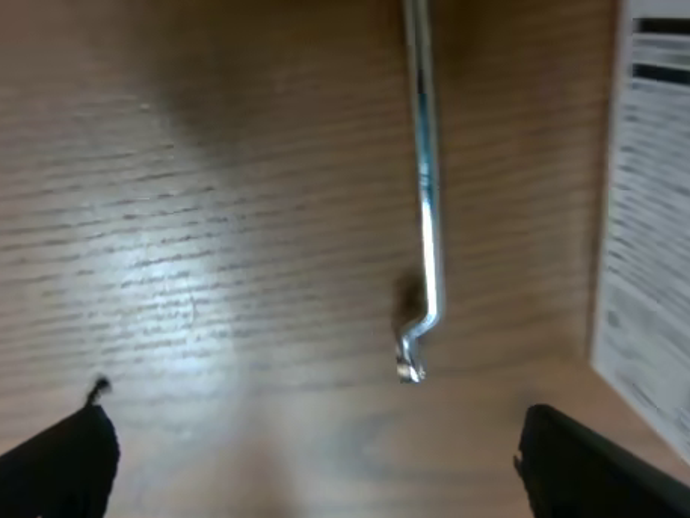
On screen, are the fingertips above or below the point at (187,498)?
above
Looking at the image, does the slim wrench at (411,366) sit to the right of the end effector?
yep
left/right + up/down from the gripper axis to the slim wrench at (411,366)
right: 3.5 cm and down: 3.5 cm
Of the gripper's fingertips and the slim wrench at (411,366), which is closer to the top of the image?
the slim wrench at (411,366)
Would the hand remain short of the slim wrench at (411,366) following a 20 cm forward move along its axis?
nope
